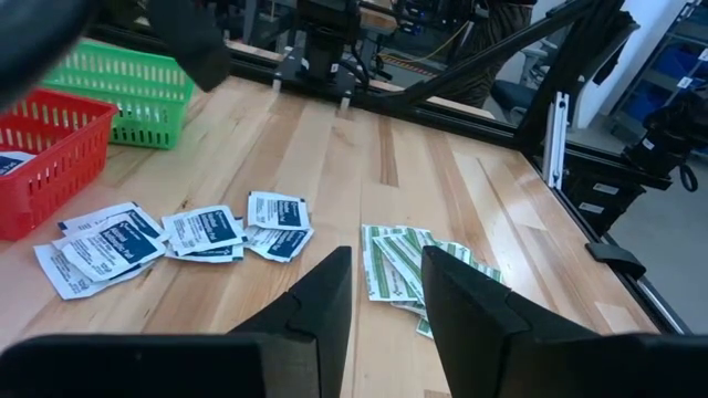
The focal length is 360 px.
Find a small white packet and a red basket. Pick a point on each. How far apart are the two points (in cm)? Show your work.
Small white packet: at (277, 210), depth ≈ 30.6 cm
Red basket: at (55, 126), depth ≈ 27.9 cm
Offset in the image plane ≈ 18.2 cm
Depth offset = 30.6 − 27.9 = 2.7 cm
Total distance = √(offset in the image plane² + depth offset²) = √(18.2² + 2.7²) = 18.4 cm
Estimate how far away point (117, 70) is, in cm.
37.8
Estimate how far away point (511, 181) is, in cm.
49.2
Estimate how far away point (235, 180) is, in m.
0.331
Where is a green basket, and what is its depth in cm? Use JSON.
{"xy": [138, 81], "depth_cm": 38.3}
